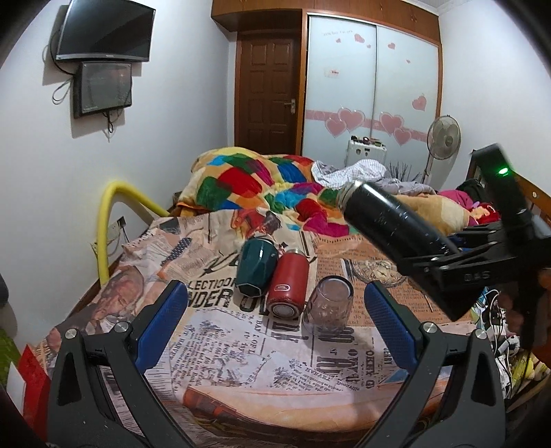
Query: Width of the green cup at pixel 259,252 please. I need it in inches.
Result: 2.5
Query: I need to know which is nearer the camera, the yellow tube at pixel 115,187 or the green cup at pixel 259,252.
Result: green cup
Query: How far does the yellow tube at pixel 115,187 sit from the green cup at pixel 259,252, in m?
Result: 1.108
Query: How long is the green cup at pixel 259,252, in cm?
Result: 10.9
